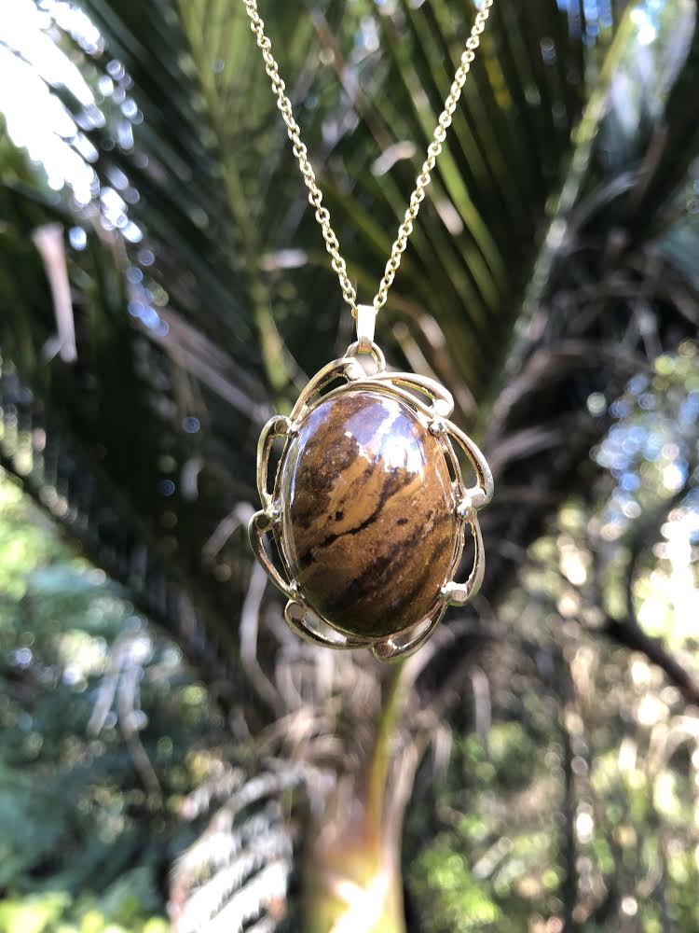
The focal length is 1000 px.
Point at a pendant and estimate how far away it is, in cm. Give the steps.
Pixel: (370, 508)
Edge pixels: (367, 309), (378, 659)
Size in pixels = √((378 − 367)² + (659 − 309)²) = 350 px
Actual size ≈ 4.5 cm
Distance from the camera = focal length × actual size / size in pixels = 1000 × 4.5 / 350 = 12.9 cm
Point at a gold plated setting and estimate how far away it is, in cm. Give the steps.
Pixel: (461, 499)
Edge pixels: (363, 645), (377, 348)
Size in pixels = √((377 − 363)² + (645 − 348)²) = 297 px
Actual size ≈ 4.0 cm
Distance from the camera = focal length × actual size / size in pixels = 1000 × 4.0 / 297 = 13.5 cm
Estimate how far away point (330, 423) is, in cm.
12.9
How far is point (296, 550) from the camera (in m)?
0.129
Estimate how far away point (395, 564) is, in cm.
12.5
